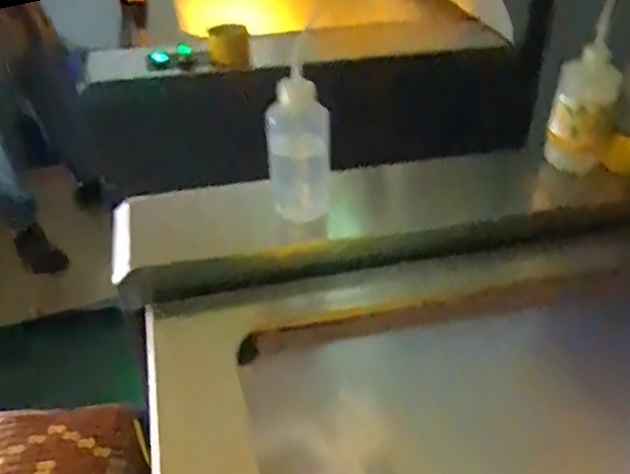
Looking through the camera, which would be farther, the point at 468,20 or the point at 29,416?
the point at 468,20

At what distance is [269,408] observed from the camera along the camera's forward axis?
0.869 m

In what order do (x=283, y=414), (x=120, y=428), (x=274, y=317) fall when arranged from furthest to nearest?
(x=120, y=428) > (x=283, y=414) > (x=274, y=317)

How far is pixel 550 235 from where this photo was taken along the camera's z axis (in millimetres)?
928

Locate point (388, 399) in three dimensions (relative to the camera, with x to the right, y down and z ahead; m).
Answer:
(0.099, 0.218, 0.884)

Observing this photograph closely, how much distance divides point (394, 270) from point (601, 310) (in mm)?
310

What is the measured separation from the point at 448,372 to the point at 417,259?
0.165 meters

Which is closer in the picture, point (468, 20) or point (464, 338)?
point (464, 338)

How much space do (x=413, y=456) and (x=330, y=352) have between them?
207mm

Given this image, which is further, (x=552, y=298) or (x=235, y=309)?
(x=552, y=298)

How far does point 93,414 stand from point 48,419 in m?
0.094

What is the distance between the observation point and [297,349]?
2.701 feet

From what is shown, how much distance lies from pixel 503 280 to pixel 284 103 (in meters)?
0.375

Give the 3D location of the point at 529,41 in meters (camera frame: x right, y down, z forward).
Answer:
(0.428, -0.390, 1.315)

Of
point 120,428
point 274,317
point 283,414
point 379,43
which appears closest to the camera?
point 274,317

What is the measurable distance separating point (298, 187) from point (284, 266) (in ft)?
0.346

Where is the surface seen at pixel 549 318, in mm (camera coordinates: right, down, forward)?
(319, 111, 896)

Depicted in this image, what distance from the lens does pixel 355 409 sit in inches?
34.89

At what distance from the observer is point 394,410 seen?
2.924 feet

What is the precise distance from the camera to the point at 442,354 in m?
0.873

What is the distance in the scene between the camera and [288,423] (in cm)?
88.1

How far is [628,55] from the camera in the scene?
0.867m

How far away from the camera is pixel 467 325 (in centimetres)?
86.9
